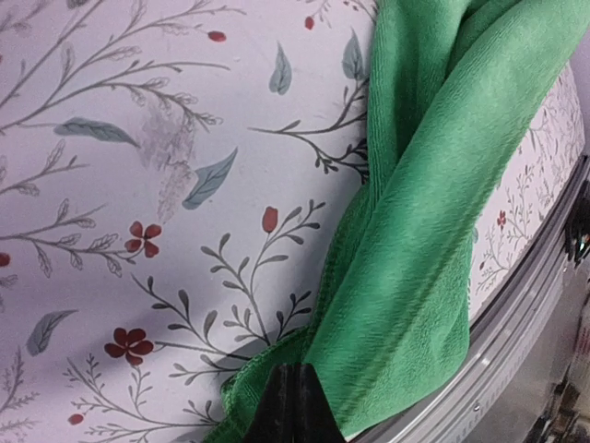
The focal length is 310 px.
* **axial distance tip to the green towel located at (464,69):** 0.081 m.
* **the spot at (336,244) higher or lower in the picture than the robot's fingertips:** Higher.
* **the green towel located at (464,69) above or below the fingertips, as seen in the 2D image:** Above.
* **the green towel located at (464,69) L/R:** Right.
